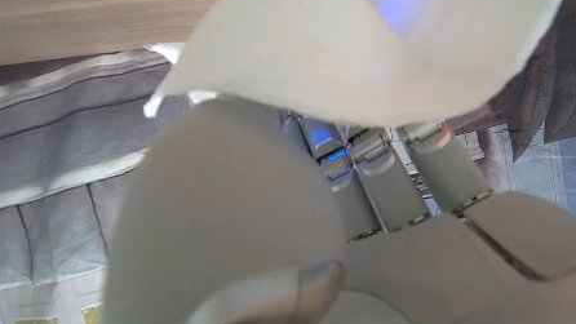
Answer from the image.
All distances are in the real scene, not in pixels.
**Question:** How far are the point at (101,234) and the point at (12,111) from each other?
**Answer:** 271 mm.

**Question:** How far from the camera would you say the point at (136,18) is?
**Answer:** 427 mm.

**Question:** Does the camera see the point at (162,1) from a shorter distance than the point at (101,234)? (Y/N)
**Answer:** Y.

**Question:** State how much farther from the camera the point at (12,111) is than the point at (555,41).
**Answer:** 102 mm.

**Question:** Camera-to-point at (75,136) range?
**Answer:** 574 mm.

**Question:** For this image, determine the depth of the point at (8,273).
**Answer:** 654 mm.

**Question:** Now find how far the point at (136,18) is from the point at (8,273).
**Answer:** 564 mm.

